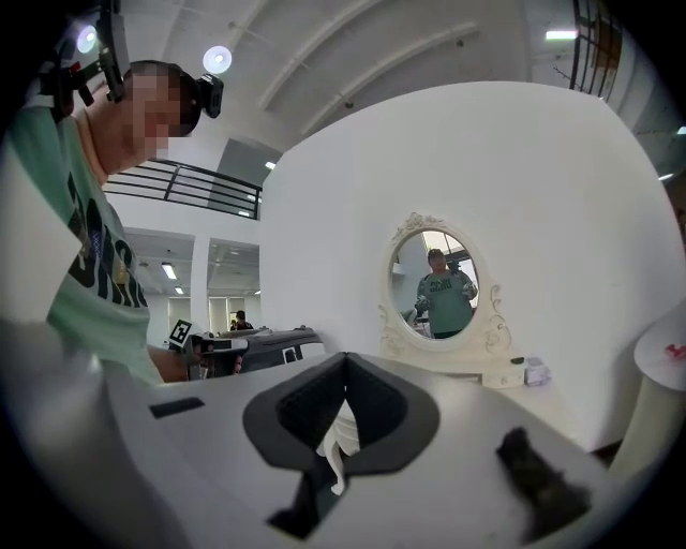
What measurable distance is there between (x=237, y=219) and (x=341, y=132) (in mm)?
2019

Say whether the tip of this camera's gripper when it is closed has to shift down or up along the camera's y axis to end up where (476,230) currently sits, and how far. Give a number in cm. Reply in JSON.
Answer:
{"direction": "up", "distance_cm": 25.8}

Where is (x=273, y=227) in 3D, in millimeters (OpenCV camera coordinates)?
(-987, -631, 2058)

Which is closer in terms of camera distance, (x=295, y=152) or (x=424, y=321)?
(x=424, y=321)

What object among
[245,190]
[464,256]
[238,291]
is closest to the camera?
[464,256]

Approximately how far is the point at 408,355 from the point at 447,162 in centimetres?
108.4

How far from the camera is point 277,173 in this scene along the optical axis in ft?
7.569

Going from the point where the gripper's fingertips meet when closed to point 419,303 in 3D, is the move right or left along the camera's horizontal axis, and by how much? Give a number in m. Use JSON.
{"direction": "right", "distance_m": 0.402}

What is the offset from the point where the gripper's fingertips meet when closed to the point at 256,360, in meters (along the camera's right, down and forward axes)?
(-0.438, 0.381, 0.582)

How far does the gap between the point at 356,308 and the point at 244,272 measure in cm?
414.5

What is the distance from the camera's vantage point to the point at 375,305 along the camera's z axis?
0.949 metres

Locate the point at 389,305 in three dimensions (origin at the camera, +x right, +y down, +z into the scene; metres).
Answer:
(0.248, 0.177, 0.891)

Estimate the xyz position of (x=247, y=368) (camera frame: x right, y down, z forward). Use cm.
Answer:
(-47.7, 45.6, 64.2)

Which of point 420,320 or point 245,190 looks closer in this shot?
point 420,320

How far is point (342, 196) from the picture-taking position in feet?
3.962

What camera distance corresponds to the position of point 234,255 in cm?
290.8

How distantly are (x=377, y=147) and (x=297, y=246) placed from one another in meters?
1.138

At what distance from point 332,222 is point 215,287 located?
225.19 inches

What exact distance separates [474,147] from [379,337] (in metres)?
1.217

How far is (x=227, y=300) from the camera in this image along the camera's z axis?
5.459 metres

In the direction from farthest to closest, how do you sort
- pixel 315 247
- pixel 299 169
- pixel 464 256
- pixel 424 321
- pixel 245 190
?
pixel 245 190
pixel 299 169
pixel 315 247
pixel 424 321
pixel 464 256

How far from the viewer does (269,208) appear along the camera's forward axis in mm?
2269

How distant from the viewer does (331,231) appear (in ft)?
4.119

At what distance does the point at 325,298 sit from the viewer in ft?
4.095

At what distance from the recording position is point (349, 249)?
3.660 ft

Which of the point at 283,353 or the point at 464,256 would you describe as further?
the point at 283,353

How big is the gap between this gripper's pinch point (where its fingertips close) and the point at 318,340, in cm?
101.8
